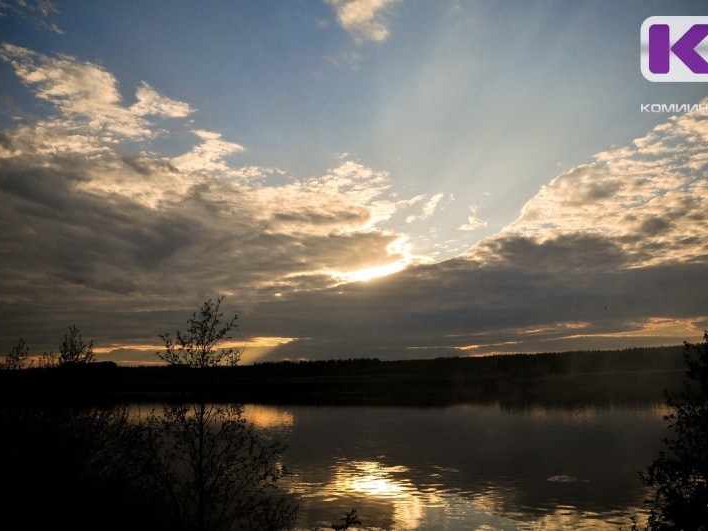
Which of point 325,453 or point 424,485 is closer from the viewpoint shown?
point 424,485

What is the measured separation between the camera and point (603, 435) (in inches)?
2259

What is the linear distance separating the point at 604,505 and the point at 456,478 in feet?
39.1

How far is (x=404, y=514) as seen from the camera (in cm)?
3138

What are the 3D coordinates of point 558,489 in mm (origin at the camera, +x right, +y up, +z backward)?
(14930, -16378, -35960)

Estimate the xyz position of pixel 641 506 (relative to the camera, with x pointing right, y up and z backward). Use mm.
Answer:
(18196, -15278, -31001)

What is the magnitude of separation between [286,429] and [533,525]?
44.5m

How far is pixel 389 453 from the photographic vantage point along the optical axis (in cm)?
5148

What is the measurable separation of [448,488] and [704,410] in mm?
26460

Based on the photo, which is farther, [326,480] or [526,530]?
[326,480]

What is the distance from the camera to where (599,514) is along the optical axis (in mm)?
29695

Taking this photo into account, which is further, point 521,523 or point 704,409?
point 521,523

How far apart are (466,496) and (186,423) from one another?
23.2 metres

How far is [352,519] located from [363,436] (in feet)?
169

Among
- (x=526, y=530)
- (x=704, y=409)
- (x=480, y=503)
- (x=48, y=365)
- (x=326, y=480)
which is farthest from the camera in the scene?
(x=326, y=480)

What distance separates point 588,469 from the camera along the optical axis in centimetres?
4151

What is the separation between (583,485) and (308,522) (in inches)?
836

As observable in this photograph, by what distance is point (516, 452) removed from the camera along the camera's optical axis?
50192 millimetres

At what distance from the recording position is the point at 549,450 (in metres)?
50.5

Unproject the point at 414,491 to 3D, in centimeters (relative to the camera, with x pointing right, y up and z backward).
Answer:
(449, -1676, -3685)

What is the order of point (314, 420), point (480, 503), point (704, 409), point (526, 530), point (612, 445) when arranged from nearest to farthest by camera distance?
point (704, 409)
point (526, 530)
point (480, 503)
point (612, 445)
point (314, 420)

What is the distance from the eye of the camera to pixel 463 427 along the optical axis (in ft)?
222

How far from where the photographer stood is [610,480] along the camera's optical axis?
37487mm
